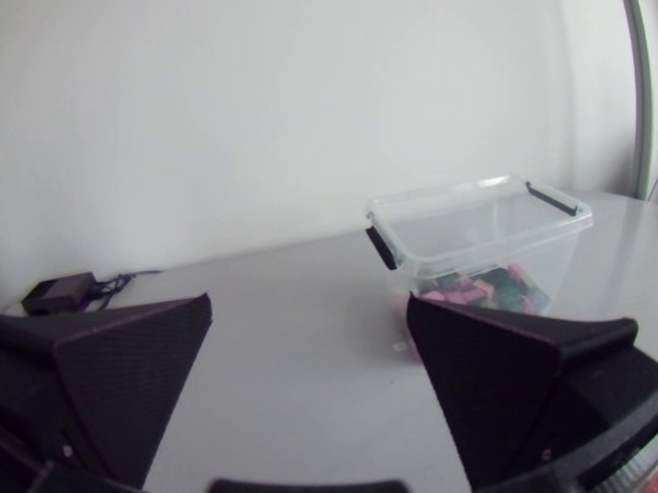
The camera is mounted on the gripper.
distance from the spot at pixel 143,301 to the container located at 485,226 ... 69.7 centimeters
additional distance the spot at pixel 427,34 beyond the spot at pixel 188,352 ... 48.1 centimeters
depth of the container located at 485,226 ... 47.0 centimeters
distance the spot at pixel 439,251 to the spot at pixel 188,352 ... 44.1 centimeters
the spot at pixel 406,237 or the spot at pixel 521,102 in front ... the spot at pixel 406,237
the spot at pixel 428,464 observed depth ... 25.2 centimeters
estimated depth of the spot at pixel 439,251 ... 47.2 centimeters
